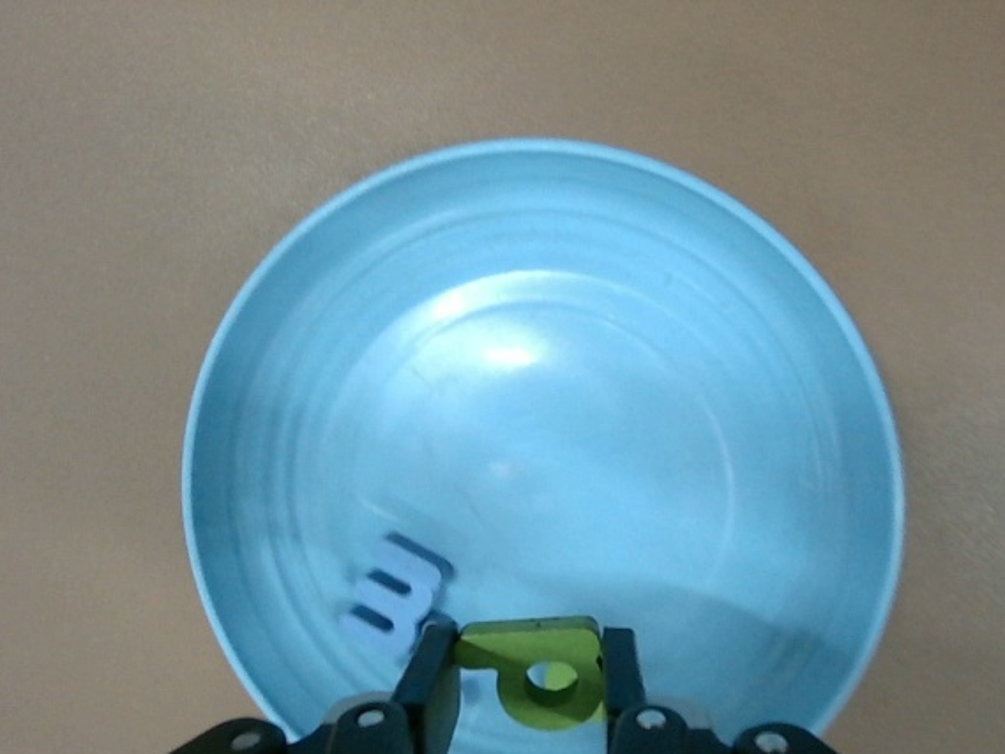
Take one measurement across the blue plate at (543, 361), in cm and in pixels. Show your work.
Real span ≈ 19.0 cm
Edges: (188, 435), (896, 440)
Apparent span = √((896 − 188)² + (440 − 435)²) = 708 px
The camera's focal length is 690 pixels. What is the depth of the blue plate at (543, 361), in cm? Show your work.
Distance from the camera = focal length × real span / apparent span = 690 × 19.0 / 708 = 18.5 cm
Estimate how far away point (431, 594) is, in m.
0.207
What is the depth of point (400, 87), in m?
0.200
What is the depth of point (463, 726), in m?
0.216
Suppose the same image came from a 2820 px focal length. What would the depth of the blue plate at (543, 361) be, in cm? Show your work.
Distance from the camera = focal length × real span / apparent span = 2820 × 19.0 / 708 = 75.7 cm
